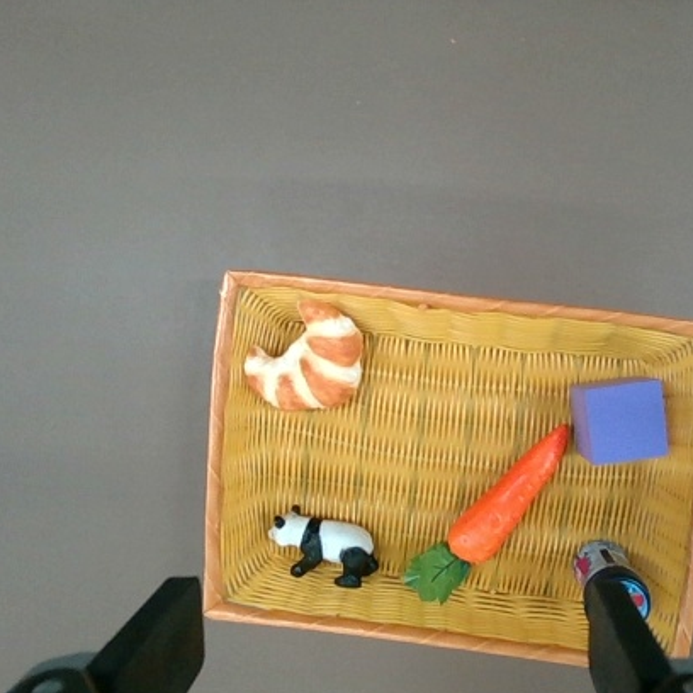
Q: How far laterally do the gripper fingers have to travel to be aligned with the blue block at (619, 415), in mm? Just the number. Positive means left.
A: -151
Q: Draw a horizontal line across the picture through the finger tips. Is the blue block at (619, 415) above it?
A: yes
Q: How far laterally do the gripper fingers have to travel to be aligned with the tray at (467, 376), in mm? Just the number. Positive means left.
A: -37
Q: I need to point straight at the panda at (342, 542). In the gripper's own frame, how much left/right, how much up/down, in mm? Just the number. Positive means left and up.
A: [+70, -116]
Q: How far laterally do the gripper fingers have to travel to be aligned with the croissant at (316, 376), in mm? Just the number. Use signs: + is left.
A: +87
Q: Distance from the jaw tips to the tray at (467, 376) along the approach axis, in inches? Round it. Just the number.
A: 16
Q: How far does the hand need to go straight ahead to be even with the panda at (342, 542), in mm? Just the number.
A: 380
